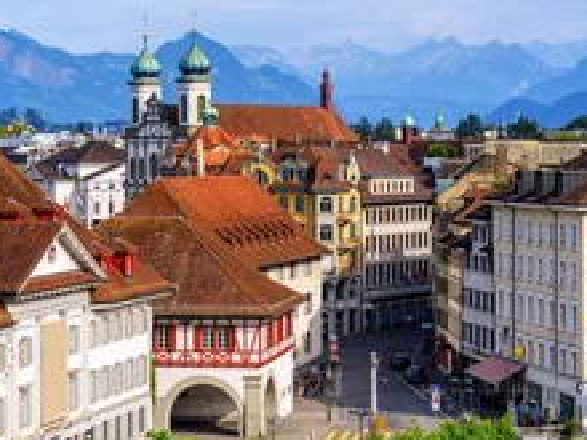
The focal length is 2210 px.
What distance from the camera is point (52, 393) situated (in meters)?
78.5

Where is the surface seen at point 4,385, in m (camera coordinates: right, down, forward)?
(-9.71, 5.56, 73.81)

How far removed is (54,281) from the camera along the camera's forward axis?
77508 millimetres

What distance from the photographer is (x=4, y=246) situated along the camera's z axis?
7639cm

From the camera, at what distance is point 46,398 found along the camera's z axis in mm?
77953

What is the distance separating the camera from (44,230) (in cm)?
7762

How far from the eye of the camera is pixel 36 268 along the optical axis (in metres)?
75.8

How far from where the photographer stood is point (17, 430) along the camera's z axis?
75.1m

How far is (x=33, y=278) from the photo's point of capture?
248 feet

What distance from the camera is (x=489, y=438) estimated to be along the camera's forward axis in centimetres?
5519
